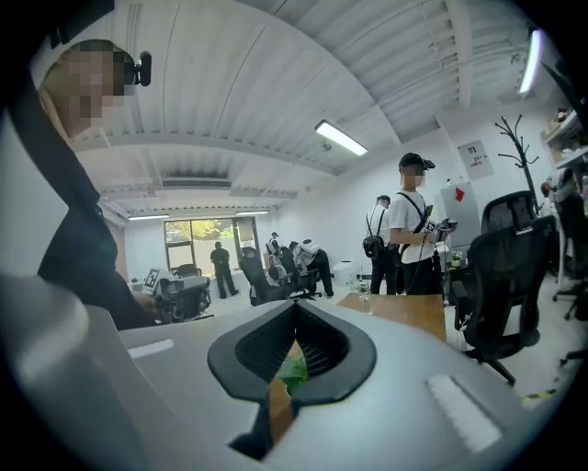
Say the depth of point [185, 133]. 139.7 cm
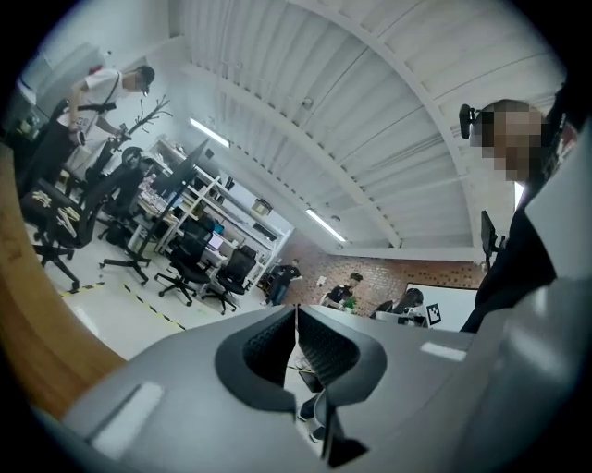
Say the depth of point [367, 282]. 265.1 cm
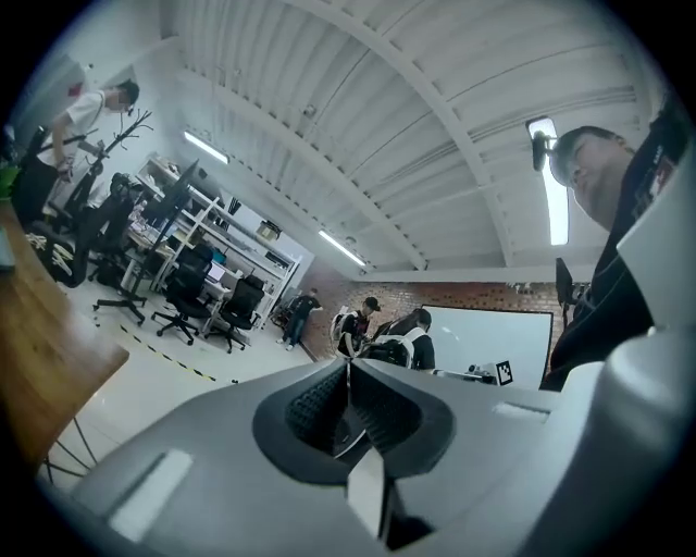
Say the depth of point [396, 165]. 160.6 cm
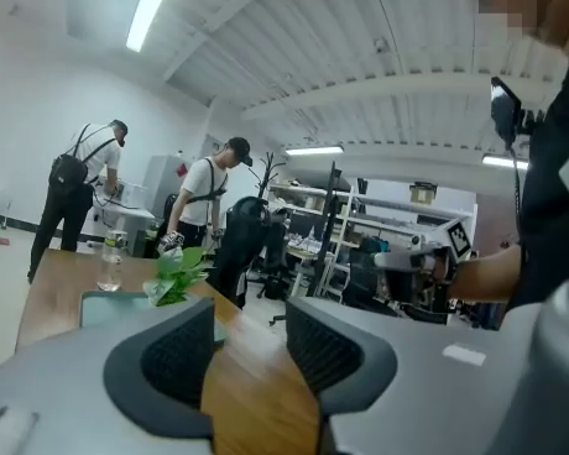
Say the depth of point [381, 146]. 307.8 cm
